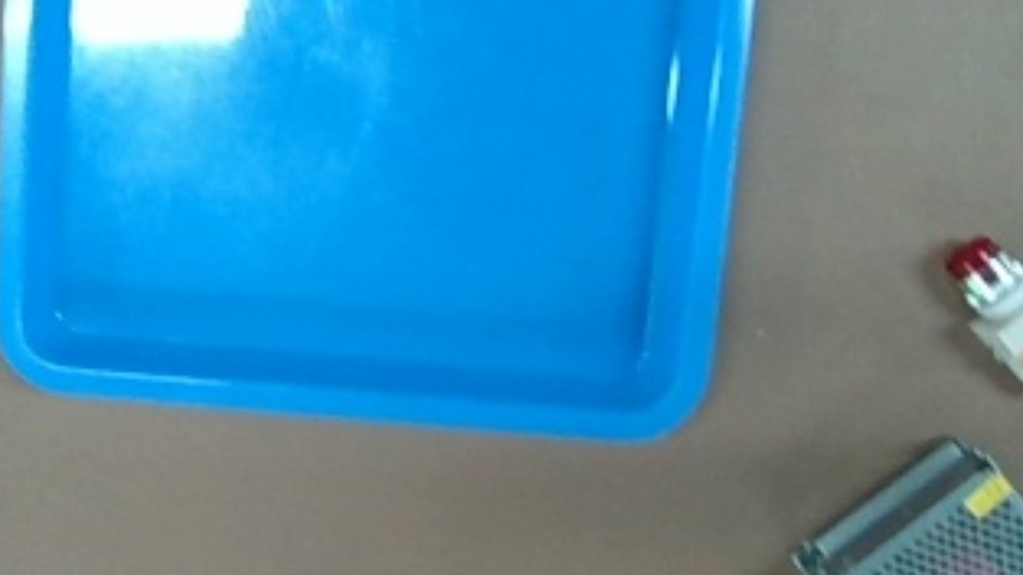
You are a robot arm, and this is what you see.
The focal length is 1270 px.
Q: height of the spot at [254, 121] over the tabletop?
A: 0mm.
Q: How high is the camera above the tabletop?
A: 609mm.
